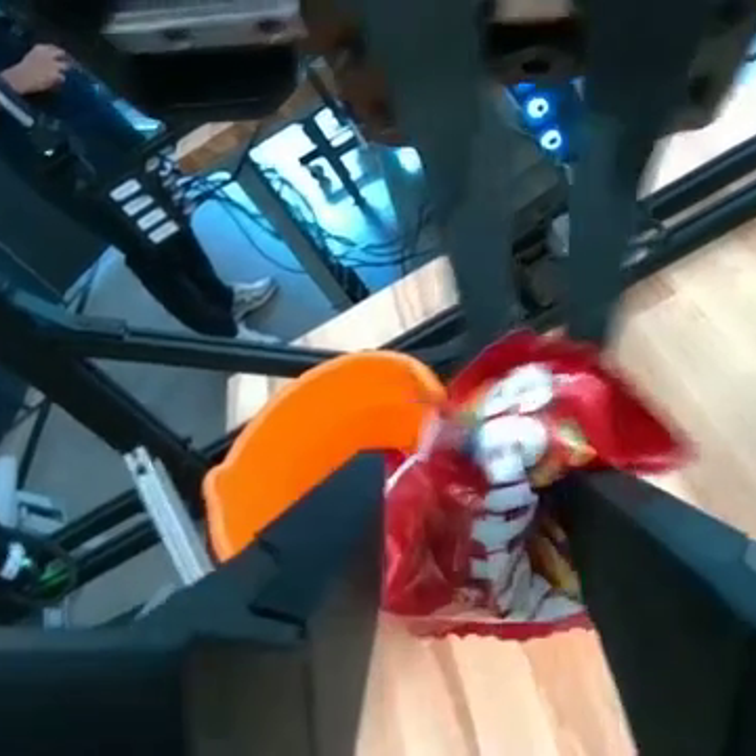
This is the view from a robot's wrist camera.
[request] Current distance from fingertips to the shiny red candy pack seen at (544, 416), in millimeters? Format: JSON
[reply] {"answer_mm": 18}
